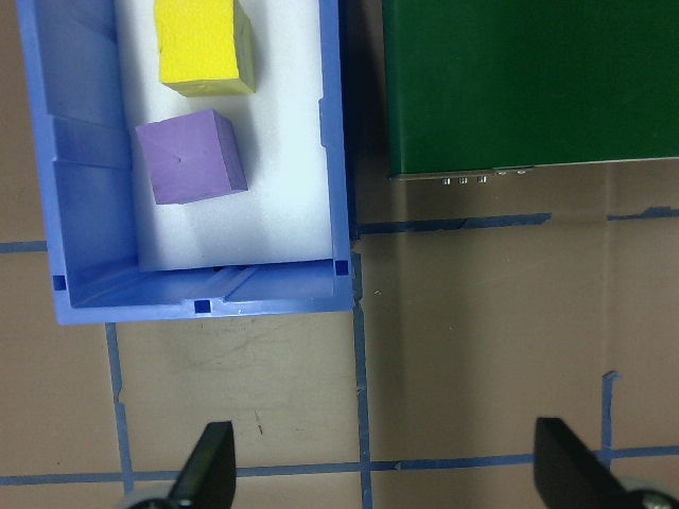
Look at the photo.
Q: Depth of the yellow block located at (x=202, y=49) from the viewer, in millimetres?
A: 353 millimetres from the camera.
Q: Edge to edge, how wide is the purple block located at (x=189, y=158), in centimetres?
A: Best guess: 7.1 centimetres.
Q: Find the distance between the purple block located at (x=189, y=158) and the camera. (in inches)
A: It's roughly 14.5 inches from the lens.
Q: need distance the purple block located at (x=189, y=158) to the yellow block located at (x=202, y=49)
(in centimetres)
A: Straight line: 7.8 centimetres.
